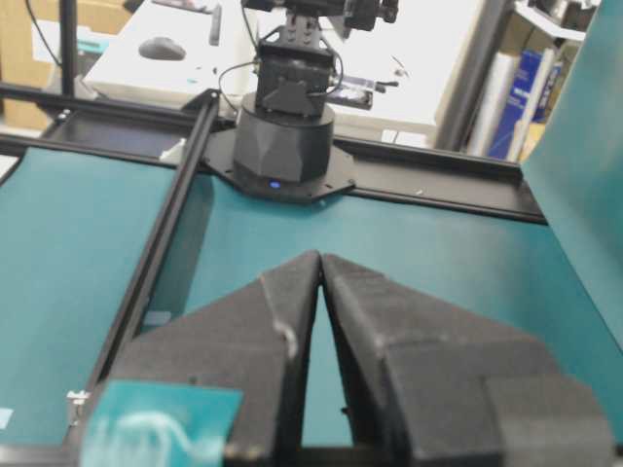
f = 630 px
Query: camera to point (64, 299) distance pls
(Unit: millimetres)
Result: 569 millimetres.
Query: From where this photo was taken, how far away is point (525, 280) in millimetres?
Result: 735 millimetres.
Query: Using depth, how far is point (311, 151) from point (270, 61) in millimetres?
Result: 122 millimetres.
Query: Please report the distance between the lens and point (555, 172). (Unit: millimetres)
Result: 834 millimetres.
Query: camera to point (311, 151) distance pls
(Unit: millimetres)
Result: 805 millimetres.
